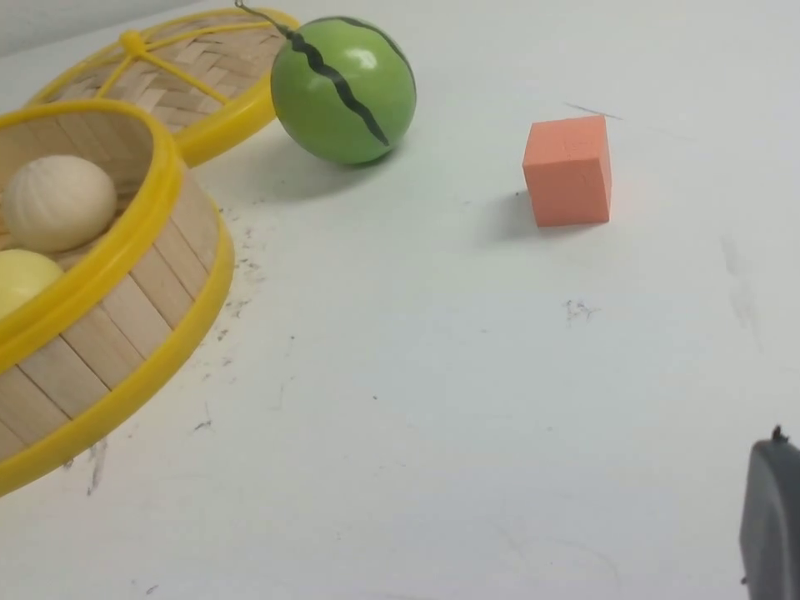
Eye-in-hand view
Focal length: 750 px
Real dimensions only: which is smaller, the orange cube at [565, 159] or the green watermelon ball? The orange cube
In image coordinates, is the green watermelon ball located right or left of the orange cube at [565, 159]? Left
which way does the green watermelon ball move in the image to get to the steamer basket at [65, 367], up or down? Down
